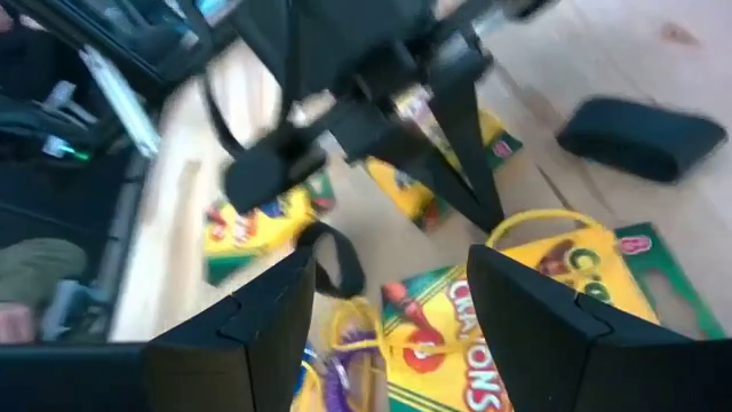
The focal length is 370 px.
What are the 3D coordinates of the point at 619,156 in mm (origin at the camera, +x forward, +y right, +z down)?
(161, 111, -21)

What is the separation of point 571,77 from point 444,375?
0.17 m

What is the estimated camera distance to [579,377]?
0.200 ft

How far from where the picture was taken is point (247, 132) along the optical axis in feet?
1.22

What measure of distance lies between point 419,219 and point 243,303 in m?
0.15

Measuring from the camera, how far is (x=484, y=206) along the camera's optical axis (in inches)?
6.81

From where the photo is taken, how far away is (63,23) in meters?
0.44

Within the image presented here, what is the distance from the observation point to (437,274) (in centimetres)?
18.1

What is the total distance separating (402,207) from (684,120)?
0.13m

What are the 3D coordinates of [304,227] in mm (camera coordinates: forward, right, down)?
(233, -37, 13)

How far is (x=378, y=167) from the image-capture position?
23.3 centimetres

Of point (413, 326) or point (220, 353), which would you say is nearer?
point (220, 353)

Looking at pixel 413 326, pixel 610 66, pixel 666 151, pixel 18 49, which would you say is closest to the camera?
pixel 666 151

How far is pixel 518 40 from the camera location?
233 mm

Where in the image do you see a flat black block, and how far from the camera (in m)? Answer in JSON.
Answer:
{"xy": [646, 137], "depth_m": 0.142}

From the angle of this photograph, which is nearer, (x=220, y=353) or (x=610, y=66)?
(x=220, y=353)

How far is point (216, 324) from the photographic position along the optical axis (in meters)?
0.06

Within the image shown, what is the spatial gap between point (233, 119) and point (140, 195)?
0.16 meters
